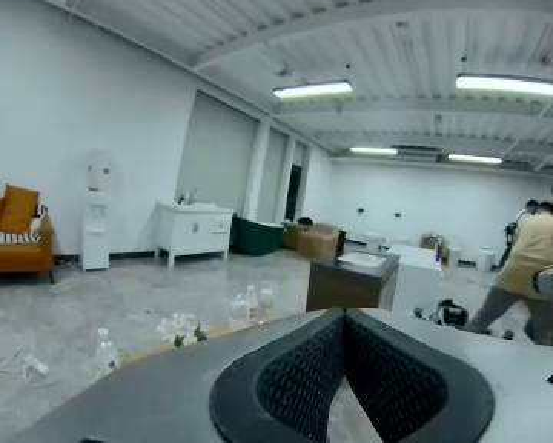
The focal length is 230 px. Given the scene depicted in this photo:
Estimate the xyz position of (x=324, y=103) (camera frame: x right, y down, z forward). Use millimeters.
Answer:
(783, -2073, 3705)

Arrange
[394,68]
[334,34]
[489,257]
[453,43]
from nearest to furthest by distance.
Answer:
1. [453,43]
2. [334,34]
3. [394,68]
4. [489,257]

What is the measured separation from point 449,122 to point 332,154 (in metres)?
3.24

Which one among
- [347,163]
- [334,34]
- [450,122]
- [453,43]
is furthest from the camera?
[347,163]

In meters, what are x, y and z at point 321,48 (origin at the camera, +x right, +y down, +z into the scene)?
(0.436, -2.024, 2.254)

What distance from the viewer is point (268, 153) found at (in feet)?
16.20

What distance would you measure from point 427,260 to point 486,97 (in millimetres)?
2491

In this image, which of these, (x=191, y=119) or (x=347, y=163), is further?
(x=347, y=163)

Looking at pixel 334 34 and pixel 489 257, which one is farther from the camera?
pixel 489 257

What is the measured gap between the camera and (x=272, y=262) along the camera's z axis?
3947mm

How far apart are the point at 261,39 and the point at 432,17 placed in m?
1.73

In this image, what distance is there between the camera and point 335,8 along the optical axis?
1548 millimetres

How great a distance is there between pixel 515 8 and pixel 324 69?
93.62 inches

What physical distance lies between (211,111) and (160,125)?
3.262ft

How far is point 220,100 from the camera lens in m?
3.72

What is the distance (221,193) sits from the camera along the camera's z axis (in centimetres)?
425.0

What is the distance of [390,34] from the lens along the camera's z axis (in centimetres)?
168.1

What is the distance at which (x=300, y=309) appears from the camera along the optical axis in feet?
7.73

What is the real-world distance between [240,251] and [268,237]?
1.793ft

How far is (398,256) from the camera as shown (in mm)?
1845

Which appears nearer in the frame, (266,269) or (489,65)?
(489,65)

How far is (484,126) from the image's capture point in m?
2.87

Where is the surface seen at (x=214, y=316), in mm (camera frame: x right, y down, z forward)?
(-568, 834, 2066)
